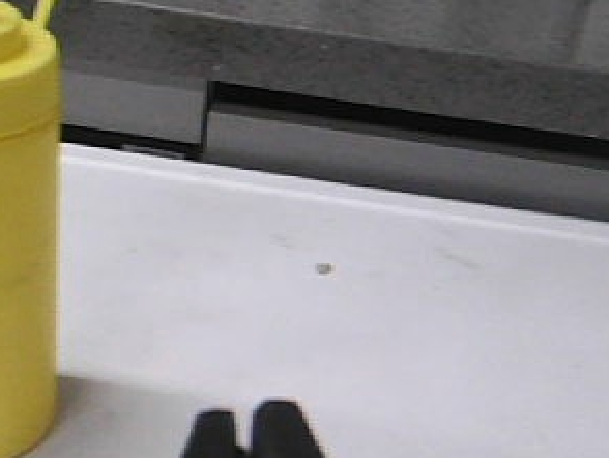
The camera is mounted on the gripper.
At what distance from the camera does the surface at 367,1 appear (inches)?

Around 23.6 inches.

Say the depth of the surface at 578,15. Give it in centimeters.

62.1 centimeters.

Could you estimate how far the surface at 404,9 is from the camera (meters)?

Roughly 0.596 meters from the viewpoint.

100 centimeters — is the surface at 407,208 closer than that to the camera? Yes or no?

yes

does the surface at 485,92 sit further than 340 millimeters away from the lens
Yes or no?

yes

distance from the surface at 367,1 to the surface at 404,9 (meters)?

0.022 meters

